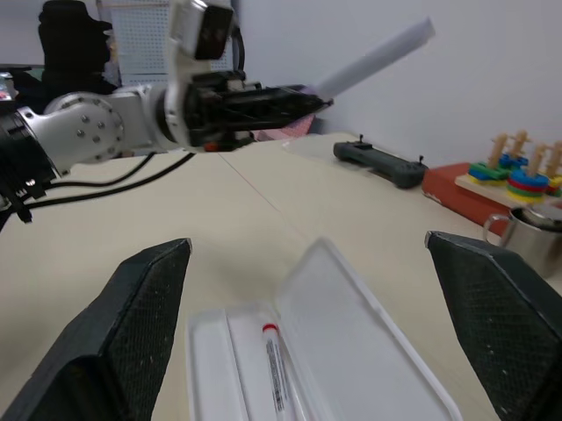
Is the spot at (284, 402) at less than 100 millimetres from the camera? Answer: No
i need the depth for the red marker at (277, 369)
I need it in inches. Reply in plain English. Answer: Relative to the camera, the red marker at (277, 369) sits at a depth of 11.6 inches.
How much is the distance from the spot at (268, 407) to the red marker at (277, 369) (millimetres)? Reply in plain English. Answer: The Euclidean distance from the spot at (268, 407) to the red marker at (277, 369) measures 33 millimetres.
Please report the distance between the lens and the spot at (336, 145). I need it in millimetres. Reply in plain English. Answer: Along the camera's viewing axis, the spot at (336, 145) is 799 millimetres out.
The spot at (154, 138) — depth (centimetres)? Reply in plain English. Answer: The spot at (154, 138) has a depth from the camera of 28.5 centimetres.
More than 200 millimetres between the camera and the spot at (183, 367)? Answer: Yes
